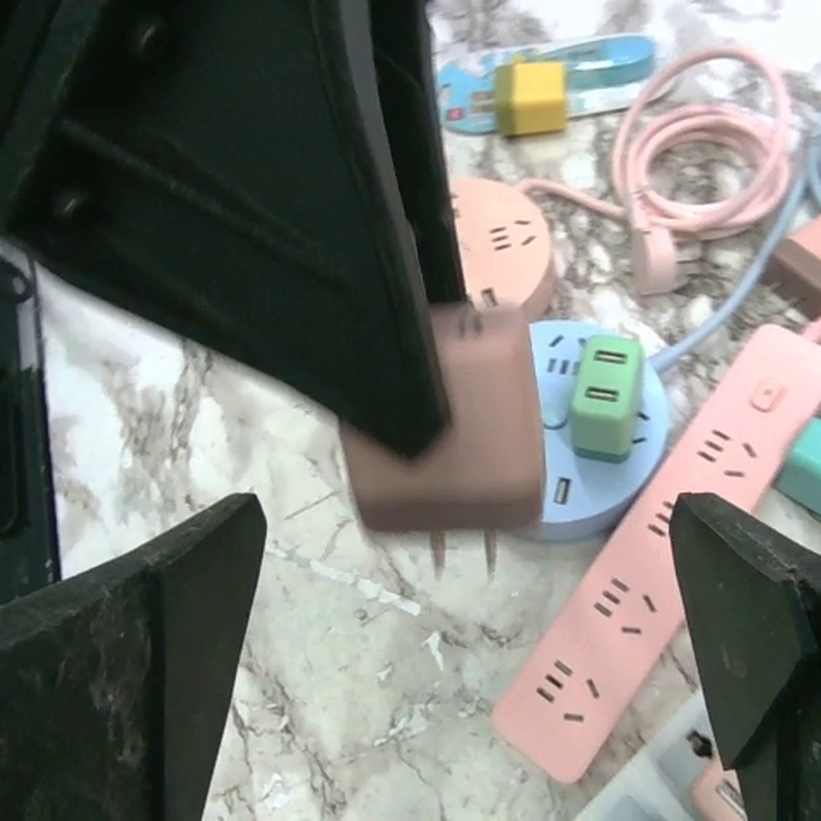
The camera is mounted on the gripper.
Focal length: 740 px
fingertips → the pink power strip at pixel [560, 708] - 0.18 meters
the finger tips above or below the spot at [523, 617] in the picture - above
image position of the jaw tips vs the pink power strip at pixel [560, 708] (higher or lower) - higher
